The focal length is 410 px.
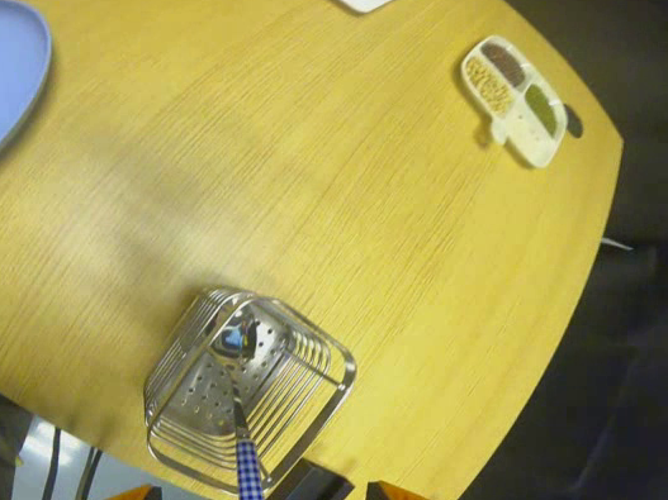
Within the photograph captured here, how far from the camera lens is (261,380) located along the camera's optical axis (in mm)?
254

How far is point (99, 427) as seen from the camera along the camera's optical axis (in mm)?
210

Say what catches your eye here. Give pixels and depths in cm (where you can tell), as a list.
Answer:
- small divided white dish (517, 101): 38.2 cm
- round yellow table (237, 137): 26.9 cm
- wire cutlery holder (247, 384)
- spoon (251, 493)

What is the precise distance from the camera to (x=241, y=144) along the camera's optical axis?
0.269m

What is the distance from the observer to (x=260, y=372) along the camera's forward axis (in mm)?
254

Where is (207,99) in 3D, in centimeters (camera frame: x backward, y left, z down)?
(-26.3, 8.4, -12.7)

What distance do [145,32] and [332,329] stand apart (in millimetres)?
302

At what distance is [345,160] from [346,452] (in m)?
0.259

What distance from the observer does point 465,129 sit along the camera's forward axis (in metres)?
0.358

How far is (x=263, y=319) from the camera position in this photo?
251 mm

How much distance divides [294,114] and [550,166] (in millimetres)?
303

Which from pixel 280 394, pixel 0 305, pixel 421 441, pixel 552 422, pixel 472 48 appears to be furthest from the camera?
pixel 552 422

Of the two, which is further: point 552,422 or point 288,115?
point 552,422

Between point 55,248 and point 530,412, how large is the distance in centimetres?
71.9

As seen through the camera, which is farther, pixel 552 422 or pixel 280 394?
pixel 552 422

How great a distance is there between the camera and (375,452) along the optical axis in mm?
295

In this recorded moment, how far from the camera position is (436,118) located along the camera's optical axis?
1.128 ft

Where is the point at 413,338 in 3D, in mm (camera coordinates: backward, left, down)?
(-314, -65, 78)
